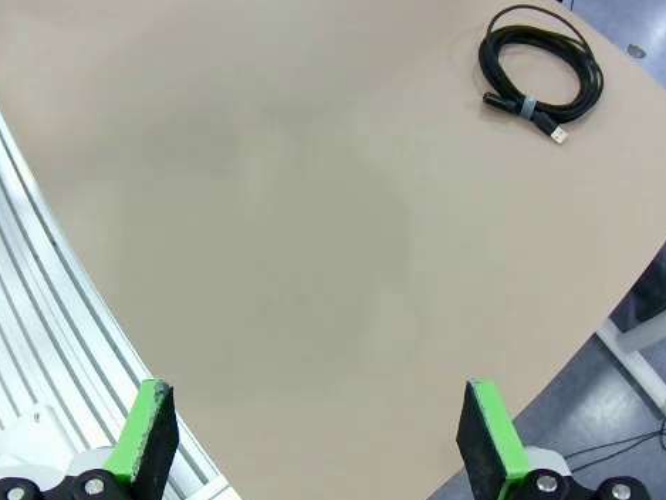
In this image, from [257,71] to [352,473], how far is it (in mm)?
383

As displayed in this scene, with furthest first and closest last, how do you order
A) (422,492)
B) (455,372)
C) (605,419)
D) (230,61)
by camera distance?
(605,419) > (230,61) > (455,372) > (422,492)

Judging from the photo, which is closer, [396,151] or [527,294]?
[527,294]

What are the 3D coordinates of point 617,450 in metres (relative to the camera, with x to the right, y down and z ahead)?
(0.769, 0.530, 1.159)

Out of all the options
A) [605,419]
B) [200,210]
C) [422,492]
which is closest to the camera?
[422,492]

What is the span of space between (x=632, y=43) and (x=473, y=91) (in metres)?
1.771

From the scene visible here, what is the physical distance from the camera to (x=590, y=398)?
1221 millimetres

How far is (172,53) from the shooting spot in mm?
510

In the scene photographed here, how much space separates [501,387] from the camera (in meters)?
0.372

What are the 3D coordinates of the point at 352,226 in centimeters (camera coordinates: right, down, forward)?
(1.7, -1.9, 42.7)

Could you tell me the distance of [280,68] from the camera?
1.624 feet

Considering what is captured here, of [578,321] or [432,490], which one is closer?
[432,490]

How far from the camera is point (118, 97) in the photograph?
48.9cm

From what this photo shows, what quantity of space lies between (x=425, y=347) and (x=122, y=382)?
13.23 inches

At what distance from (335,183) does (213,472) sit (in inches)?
12.45

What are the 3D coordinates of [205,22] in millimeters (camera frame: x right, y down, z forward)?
(-140, -257, 527)

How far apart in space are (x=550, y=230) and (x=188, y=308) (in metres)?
0.315

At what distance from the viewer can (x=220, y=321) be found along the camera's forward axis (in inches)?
15.67

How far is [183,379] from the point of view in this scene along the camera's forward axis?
38.1 cm

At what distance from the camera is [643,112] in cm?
47.6

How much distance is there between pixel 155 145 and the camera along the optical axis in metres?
0.463

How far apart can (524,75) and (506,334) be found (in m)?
0.274
